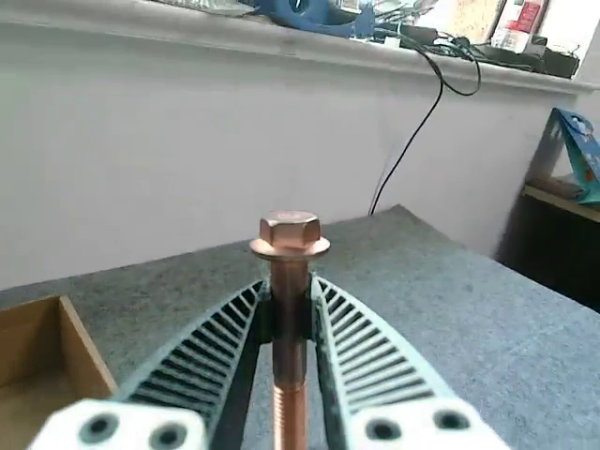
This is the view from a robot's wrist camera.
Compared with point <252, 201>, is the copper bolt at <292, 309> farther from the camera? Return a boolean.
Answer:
False
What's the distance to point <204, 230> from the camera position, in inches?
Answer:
Approx. 19.0 inches
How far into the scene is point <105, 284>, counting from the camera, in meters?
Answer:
Approx. 0.403 meters
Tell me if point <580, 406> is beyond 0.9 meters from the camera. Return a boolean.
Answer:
False
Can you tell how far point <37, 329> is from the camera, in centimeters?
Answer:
Approx. 28.7 centimeters
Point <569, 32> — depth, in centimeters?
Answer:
Approx. 98.3 centimeters
